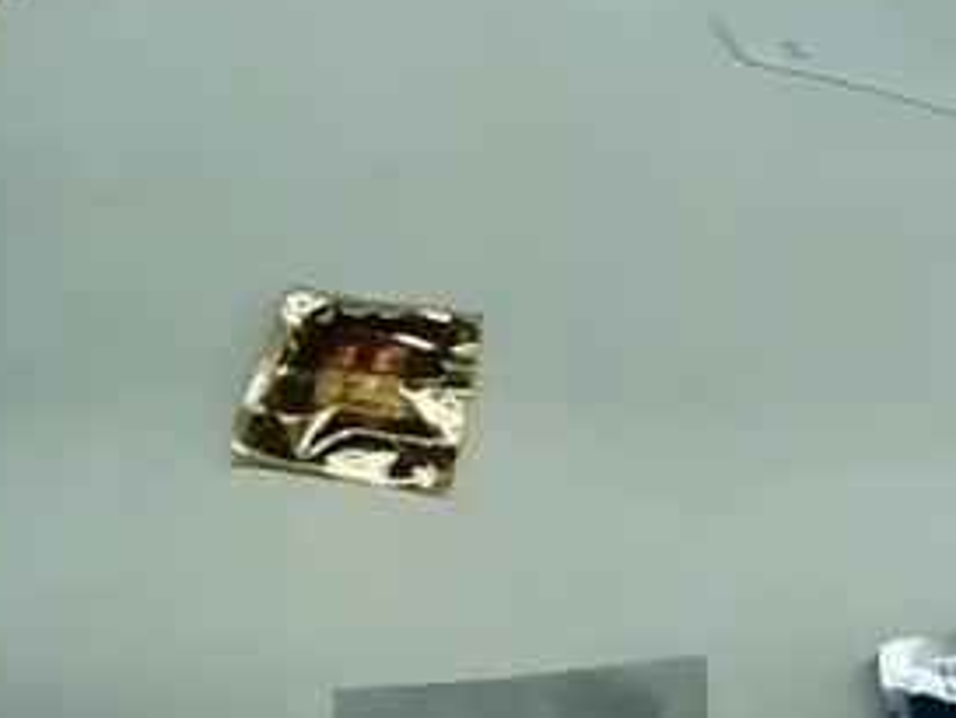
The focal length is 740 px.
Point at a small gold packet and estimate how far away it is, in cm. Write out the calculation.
Pixel: (358, 390)
Endpoints: (258, 371), (469, 406)
Size in pixels = √((469 - 258)² + (406 - 371)²) = 214 px
Actual size ≈ 6.4 cm
Distance from the camera = focal length × actual size / size in pixels = 740 × 6.4 / 214 = 22.1 cm
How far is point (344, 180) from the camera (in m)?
0.25
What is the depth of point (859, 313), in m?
0.26
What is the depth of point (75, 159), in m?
0.25
